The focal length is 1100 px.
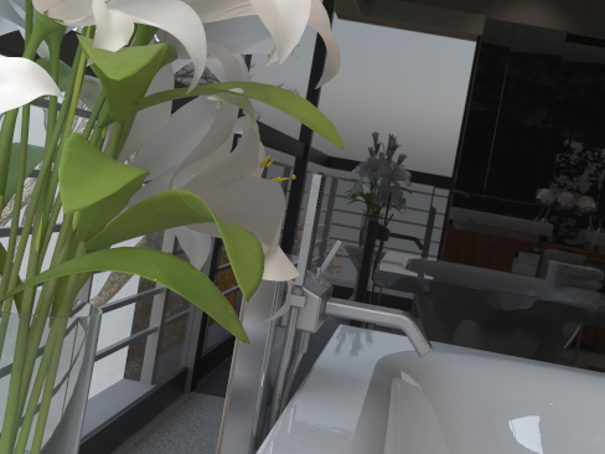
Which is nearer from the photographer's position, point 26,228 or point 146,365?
point 26,228

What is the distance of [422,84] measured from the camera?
4064mm

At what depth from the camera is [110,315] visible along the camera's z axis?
12.3ft

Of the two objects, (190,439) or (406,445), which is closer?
(406,445)

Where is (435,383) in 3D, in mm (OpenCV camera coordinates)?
(317, 373, 2597)

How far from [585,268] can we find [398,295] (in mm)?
696

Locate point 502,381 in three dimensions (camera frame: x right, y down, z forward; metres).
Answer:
(0.50, 0.38, 2.70)

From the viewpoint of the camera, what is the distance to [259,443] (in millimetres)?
1916

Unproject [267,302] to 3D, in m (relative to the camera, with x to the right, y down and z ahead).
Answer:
(-0.06, 0.12, 1.82)

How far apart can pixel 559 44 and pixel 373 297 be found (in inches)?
45.2

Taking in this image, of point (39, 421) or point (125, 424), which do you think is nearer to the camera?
point (39, 421)

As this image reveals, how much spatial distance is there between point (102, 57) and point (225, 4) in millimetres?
170

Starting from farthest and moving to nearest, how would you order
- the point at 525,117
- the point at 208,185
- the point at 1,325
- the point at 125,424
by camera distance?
the point at 525,117, the point at 125,424, the point at 208,185, the point at 1,325

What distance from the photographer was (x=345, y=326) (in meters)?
2.90

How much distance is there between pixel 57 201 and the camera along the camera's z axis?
2.78 ft

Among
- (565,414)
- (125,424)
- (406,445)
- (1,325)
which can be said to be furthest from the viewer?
(125,424)

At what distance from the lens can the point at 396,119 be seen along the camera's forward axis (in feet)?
13.4

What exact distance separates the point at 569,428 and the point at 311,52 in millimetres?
1929

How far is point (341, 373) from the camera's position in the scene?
7.08 feet

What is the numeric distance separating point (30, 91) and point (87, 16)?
4.4 inches

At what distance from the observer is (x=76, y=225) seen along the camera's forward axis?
0.85m

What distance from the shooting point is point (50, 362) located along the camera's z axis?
0.79 meters

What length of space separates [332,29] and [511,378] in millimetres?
1818
